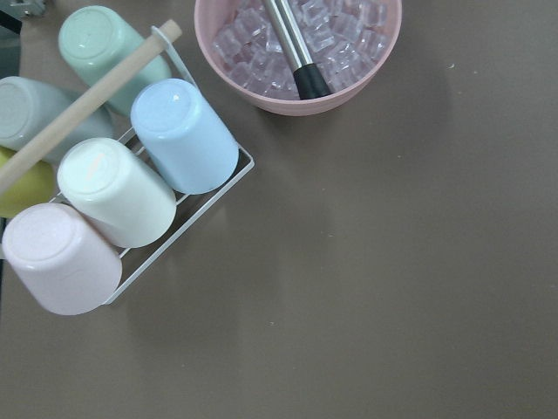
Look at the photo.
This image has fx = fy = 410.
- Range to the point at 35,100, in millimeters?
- It's about 319mm away.
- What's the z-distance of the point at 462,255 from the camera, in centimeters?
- Close to 42.2cm.
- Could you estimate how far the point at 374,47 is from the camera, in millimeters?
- Approximately 401mm.
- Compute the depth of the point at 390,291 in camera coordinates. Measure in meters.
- Somewhere near 0.420m.
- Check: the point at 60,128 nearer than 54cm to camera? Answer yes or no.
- Yes
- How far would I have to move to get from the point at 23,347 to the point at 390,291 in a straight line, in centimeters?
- It comes to 39.8cm.
